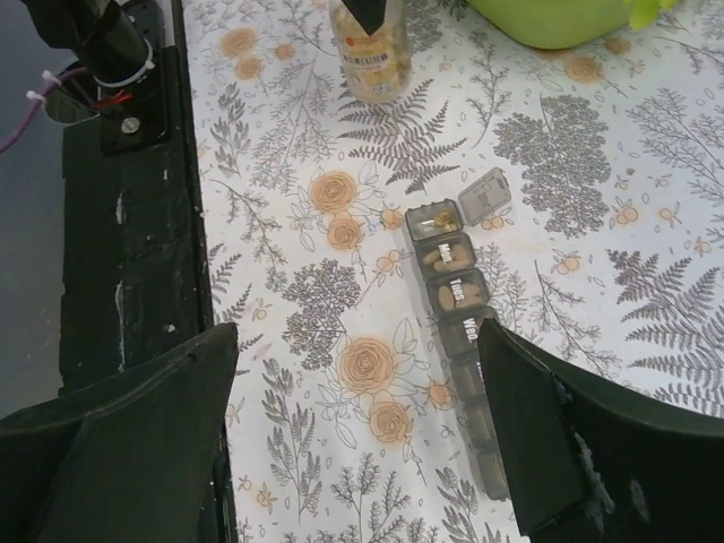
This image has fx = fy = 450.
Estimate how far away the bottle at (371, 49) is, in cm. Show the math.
Physical span ≈ 4.8 cm
Edges: (339, 53), (408, 45)
Span in pixels = √((408 - 339)² + (53 - 45)²) = 69 px
Distance = focal length · physical span / span in pixels = 450 · 4.8 / 69 = 31.3 cm
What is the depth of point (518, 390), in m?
0.113
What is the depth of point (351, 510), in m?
0.283
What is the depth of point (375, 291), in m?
0.334
